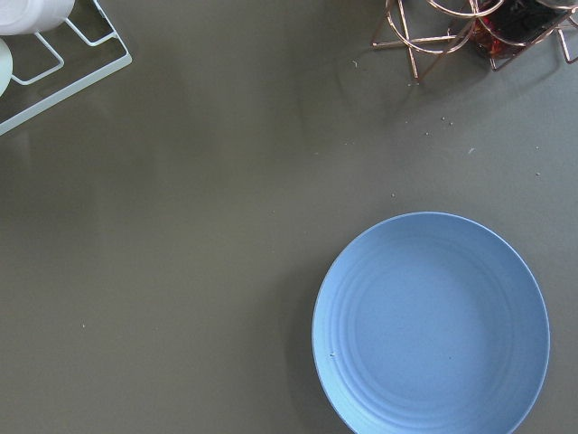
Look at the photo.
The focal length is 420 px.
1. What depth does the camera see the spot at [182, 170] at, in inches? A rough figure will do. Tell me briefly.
The range from the camera to the spot at [182, 170] is 16 in.
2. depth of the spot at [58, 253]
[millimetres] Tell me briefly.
The z-distance from the camera to the spot at [58, 253] is 385 mm.
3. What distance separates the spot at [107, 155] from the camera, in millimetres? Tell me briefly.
The estimated depth of the spot at [107, 155] from the camera is 400 mm.
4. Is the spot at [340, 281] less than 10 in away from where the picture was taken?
no
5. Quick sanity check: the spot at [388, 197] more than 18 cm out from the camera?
yes
